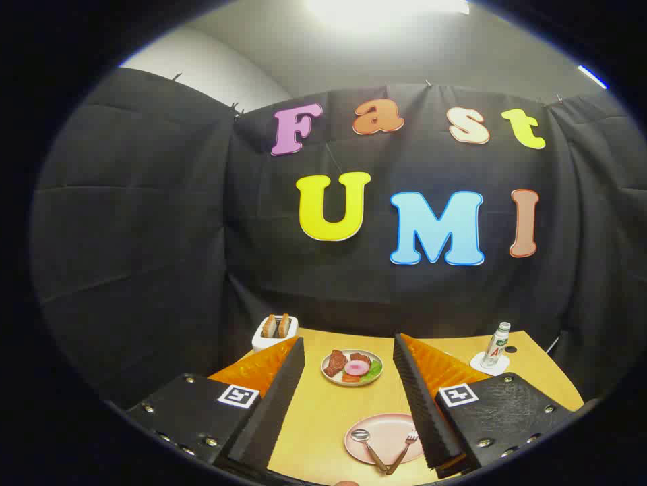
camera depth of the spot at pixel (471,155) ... 25.2 inches
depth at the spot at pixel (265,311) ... 37.6 inches
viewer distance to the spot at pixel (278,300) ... 36.5 inches
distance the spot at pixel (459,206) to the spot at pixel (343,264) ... 20.2 inches
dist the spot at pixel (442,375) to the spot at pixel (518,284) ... 35.9 inches
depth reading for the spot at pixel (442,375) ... 3.0 inches
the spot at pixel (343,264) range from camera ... 32.6 inches
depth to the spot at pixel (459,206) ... 26.5 inches
